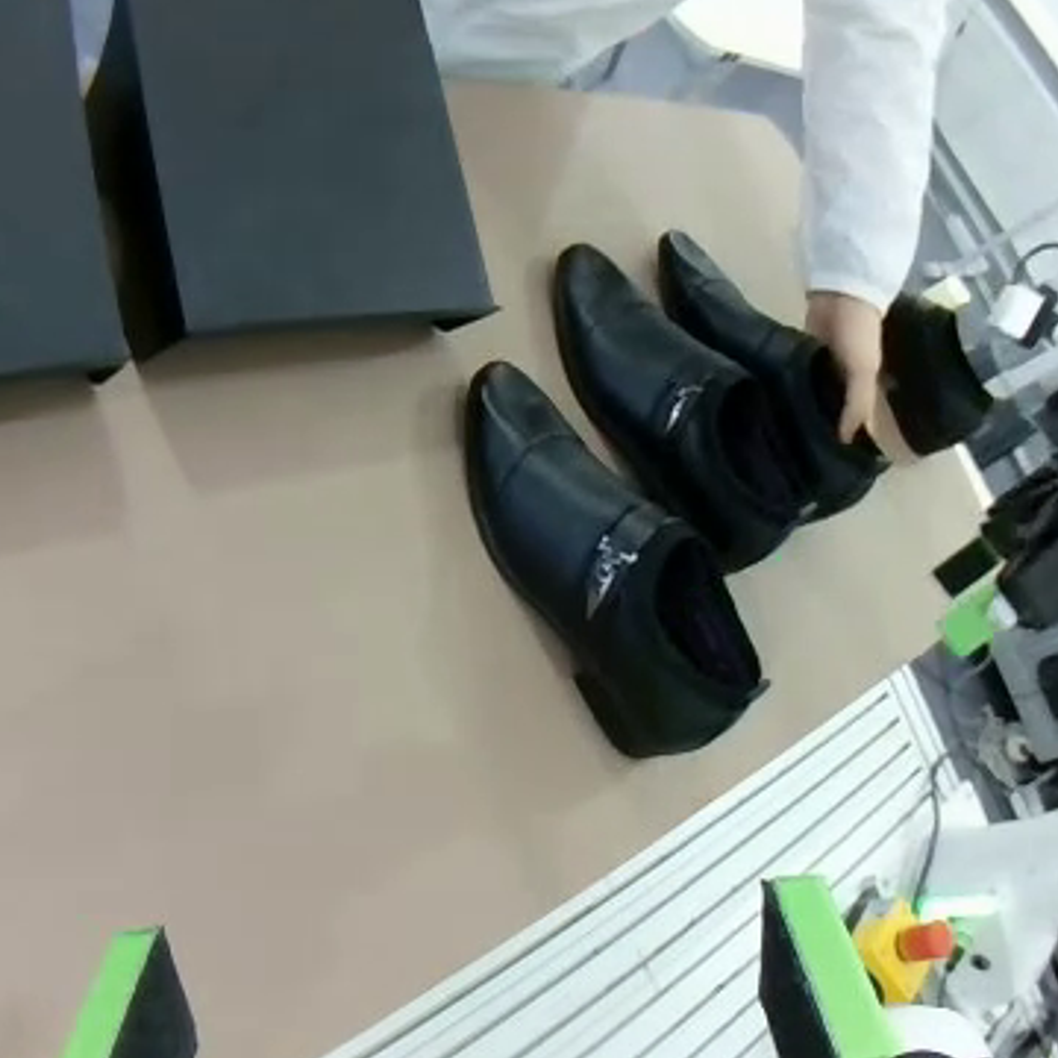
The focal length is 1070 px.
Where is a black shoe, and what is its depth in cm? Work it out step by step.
Position in the image: (612, 571)
Edges: (481, 371), (717, 732)
Span in pixels = sqrt((717 - 481)^2 + (732 - 371)^2) = 431 px
Actual span ≈ 26.9 cm
Depth = focal length * actual span / span in pixels = 1070 * 26.9 / 431 = 66.8 cm
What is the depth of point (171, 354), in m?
0.575
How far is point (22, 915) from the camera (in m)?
0.439
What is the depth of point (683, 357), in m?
0.718
